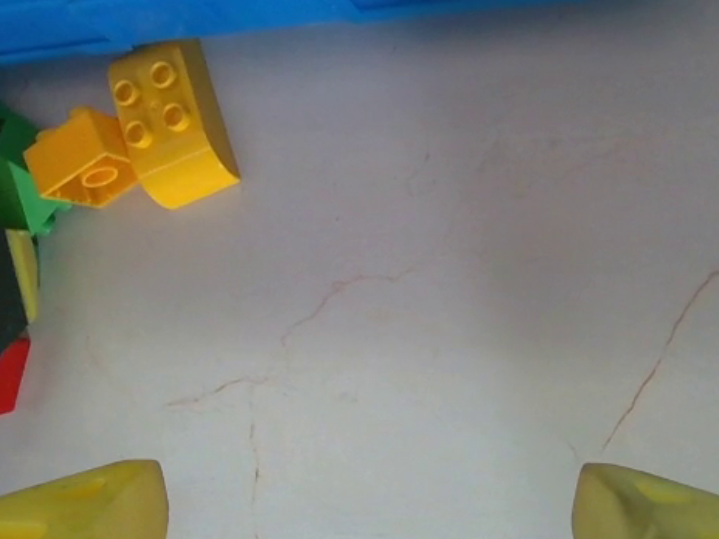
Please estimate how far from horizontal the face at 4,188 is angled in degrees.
Around 17 degrees.
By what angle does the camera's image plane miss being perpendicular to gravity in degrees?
Around 16 degrees.
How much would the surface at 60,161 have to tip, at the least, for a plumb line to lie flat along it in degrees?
Around 88 degrees.
